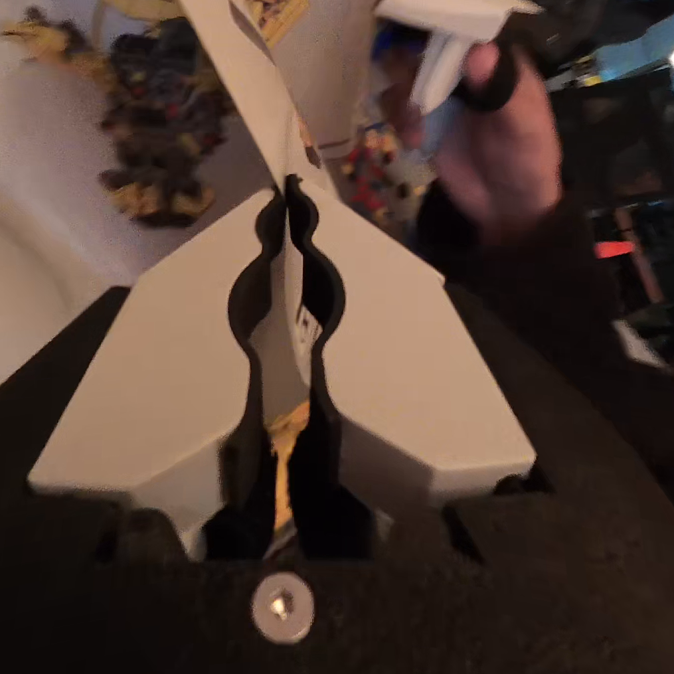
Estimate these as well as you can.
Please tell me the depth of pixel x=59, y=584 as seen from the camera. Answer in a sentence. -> The depth of pixel x=59, y=584 is 55mm.
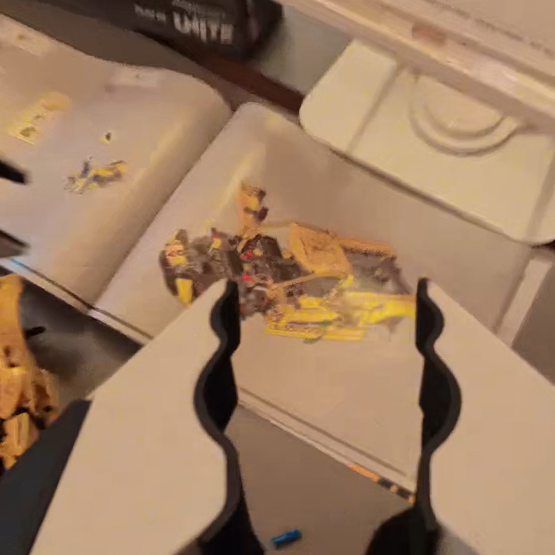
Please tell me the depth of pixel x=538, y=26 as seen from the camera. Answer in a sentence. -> The depth of pixel x=538, y=26 is 242mm.
